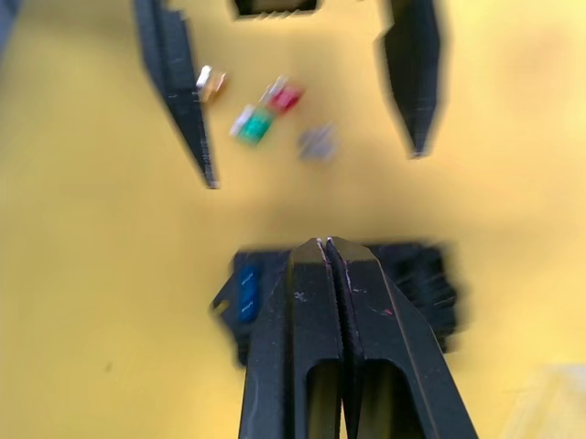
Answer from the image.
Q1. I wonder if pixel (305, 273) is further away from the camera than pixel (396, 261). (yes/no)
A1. no

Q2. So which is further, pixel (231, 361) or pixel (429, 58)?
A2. pixel (231, 361)

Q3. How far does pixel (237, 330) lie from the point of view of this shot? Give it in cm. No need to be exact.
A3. 14 cm

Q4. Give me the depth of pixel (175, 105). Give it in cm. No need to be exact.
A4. 11 cm

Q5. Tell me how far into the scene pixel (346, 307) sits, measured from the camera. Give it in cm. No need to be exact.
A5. 7 cm

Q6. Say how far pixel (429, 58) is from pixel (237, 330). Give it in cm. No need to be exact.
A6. 12 cm

